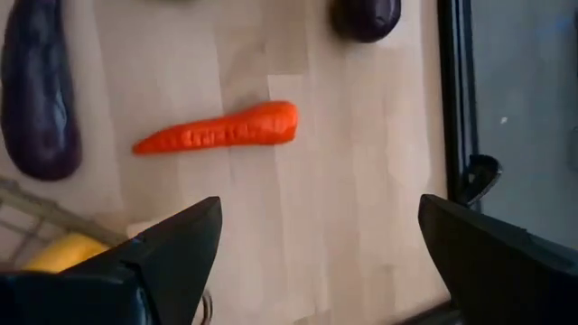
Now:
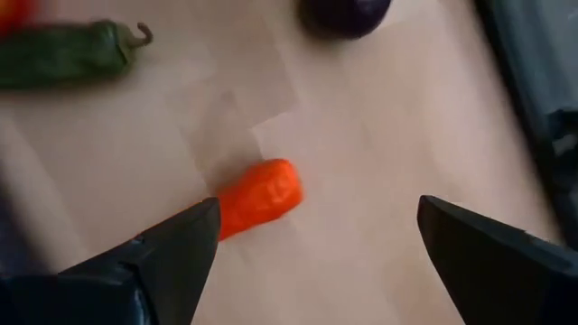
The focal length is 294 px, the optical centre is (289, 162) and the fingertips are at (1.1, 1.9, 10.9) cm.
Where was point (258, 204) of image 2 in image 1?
[263, 128]
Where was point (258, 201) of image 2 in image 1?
[264, 126]
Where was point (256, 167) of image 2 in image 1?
[267, 103]
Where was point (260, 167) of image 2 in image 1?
[271, 103]
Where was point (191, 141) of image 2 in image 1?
[222, 71]
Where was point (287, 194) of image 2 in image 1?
[285, 128]
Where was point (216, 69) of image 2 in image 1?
[259, 23]
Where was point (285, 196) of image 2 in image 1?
[284, 130]
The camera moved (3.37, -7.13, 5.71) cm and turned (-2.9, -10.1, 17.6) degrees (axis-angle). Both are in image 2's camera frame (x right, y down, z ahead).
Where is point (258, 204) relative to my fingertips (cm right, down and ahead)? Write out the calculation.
Match in image 1: (263, 128)
Lens distortion: small
Corrected for the turn = (263, 128) rotated by (2.9, 10.1, -17.6) degrees = (303, 115)
Disparity in y = 115 - 204 = -89 px
Pixels from centre = 115 - 162 = -47 px
Depth = (focal length * move down - pixels from centre * move ahead) / disparity = (294 * (-7.13) - (-47) * 5.71) / (-89) = (-2096.22 - (-268.37)) / (-89) = -1827.85 / (-89) = 20.5 cm
Right of the camera = (x - centre x) * depth / focal length = (258 - 289) * 20.5 / 294 = -2.2 cm
Down from the camera = (y - centre y) * depth / focal length = (204 - 162) * 20.5 / 294 = 2.9 cm
Offset = (right, down, depth) - fingertips = (-2.2, 2.9, 20.5) - (1.1, 1.9, 10.9) = (-3.3, 1.0, 9.6) cm
Between the fingers? no
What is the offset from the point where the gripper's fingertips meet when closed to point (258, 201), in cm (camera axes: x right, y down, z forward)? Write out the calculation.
Match in image 1: (264, 126)
Lens distortion: small
Corrected for the turn = (264, 126) rotated by (2.9, 10.1, -17.6) degrees = (303, 112)
Disparity in y = 112 - 201 = -89 px
Pixels from centre = 112 - 162 = -50 px
Depth = (focal length * move down - pixels from centre * move ahead) / disparity = (294 * (-7.13) - (-50) * 5.71) / (-89) = (-2096.22 - (-285.5)) / (-89) = -1810.72 / (-89) = 20.3 cm
Right of the camera = (x - centre x) * depth / focal length = (258 - 289) * 20.3 / 294 = -2.1 cm
Down from the camera = (y - centre y) * depth / focal length = (201 - 162) * 20.3 / 294 = 2.7 cm
Offset = (right, down, depth) - fingertips = (-2.1, 2.7, 20.3) - (1.1, 1.9, 10.9) = (-3.2, 0.8, 9.4) cm
Between the fingers? no
